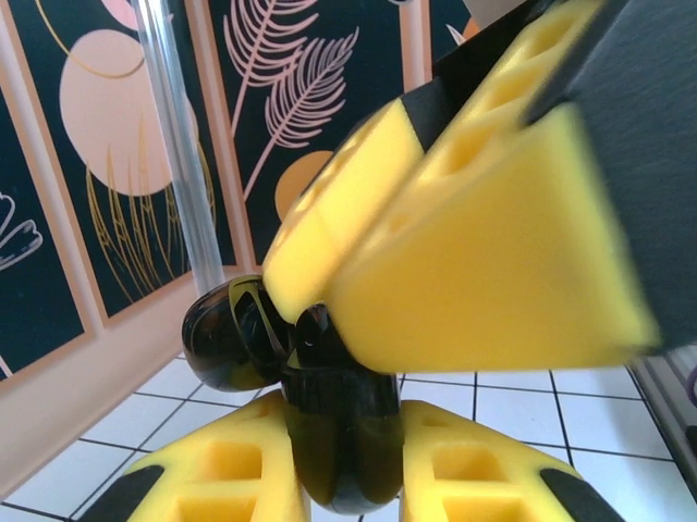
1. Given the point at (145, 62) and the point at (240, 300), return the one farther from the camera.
point at (145, 62)
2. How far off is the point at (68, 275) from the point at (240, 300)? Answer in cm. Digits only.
62
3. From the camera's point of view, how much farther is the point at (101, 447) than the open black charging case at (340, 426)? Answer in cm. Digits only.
48
